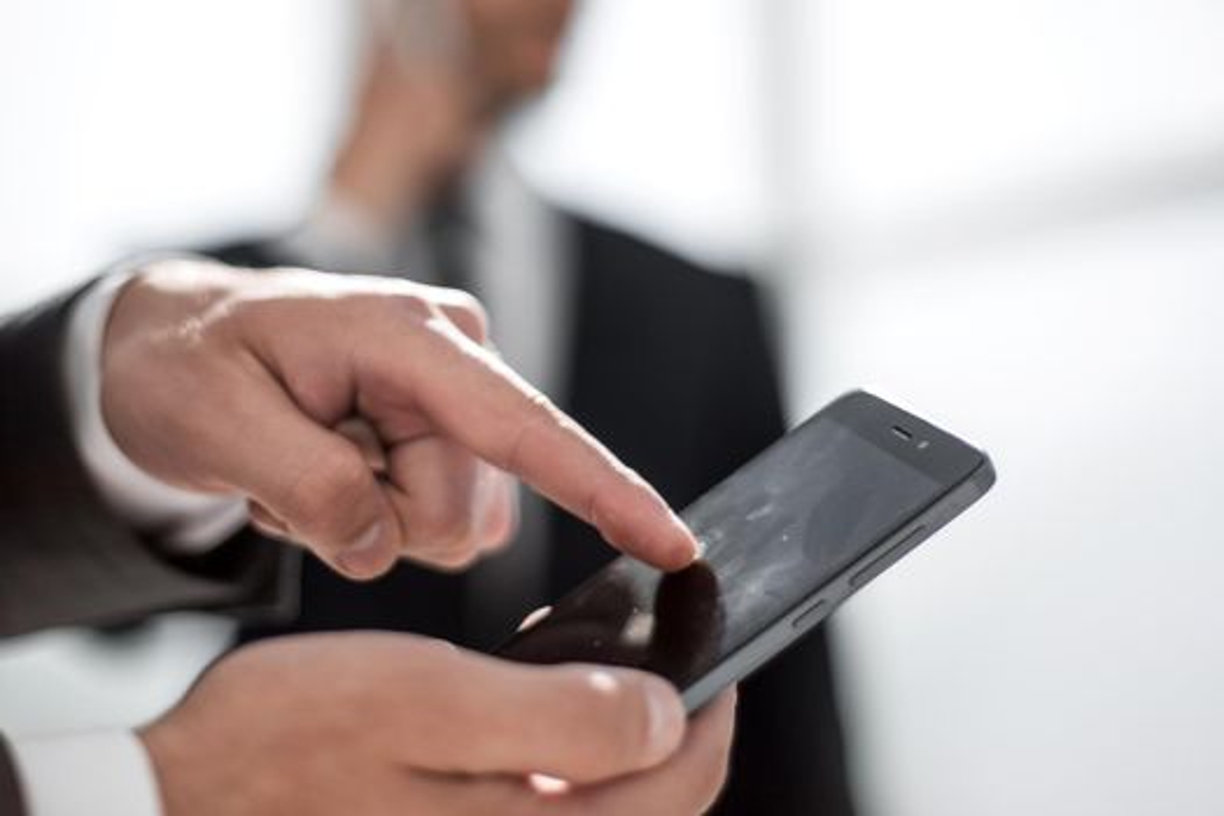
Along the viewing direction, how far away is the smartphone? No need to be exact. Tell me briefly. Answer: About 47 cm.
